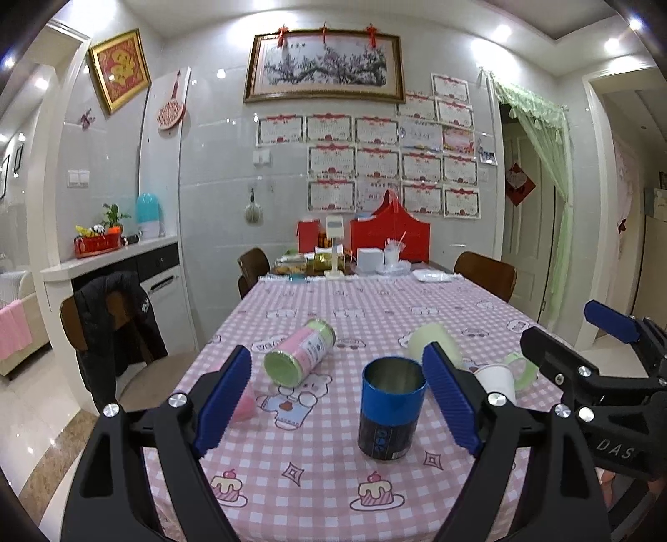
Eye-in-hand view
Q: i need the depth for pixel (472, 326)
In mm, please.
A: Its depth is about 569 mm.
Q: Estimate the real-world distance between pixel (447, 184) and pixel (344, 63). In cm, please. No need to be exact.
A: That's roughly 101 cm.
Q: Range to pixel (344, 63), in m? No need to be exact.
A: Looks like 1.17 m.
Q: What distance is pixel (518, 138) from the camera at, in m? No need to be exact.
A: Close to 1.76 m.
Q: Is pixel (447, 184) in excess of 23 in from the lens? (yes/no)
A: yes
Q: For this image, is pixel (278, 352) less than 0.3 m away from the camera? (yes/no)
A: no
